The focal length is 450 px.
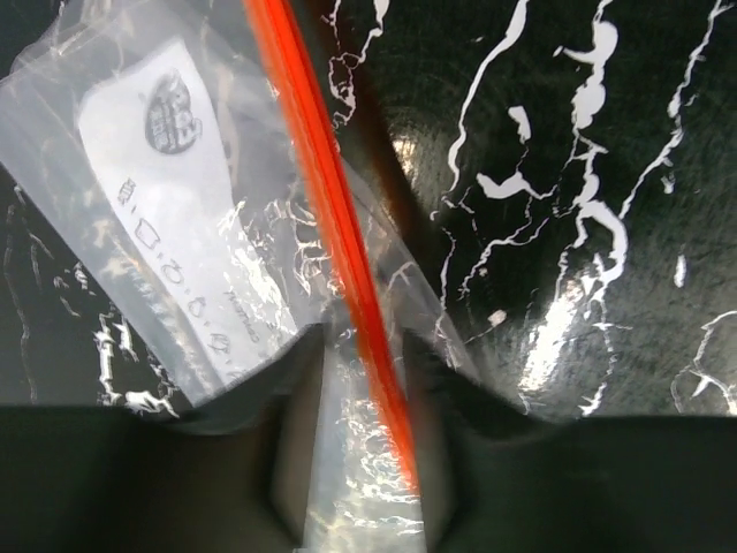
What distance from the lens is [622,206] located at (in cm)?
14.1

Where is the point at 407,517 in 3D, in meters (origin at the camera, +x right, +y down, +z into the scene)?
(0.017, 0.109, 0.206)

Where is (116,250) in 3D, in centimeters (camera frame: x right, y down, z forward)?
(-12.2, -1.4, 21.4)

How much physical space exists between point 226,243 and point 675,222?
0.16 metres

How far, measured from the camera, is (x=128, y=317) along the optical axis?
0.748 feet

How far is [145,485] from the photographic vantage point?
1.40 inches

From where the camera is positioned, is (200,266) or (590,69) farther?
(200,266)

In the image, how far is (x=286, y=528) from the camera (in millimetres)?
75

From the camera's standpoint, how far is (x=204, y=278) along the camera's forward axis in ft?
0.66

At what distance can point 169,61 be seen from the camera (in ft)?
0.56

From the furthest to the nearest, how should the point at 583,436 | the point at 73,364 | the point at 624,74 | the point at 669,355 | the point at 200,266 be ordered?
the point at 73,364 → the point at 200,266 → the point at 669,355 → the point at 624,74 → the point at 583,436

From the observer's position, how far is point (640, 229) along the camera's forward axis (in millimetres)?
141

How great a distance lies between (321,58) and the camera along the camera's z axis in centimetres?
15.5

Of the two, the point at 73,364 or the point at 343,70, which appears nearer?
the point at 343,70

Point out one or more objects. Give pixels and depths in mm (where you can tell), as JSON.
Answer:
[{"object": "clear bag", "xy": [174, 207]}, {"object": "red zipper", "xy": [335, 230], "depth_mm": 138}]

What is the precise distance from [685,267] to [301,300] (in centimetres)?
13.7
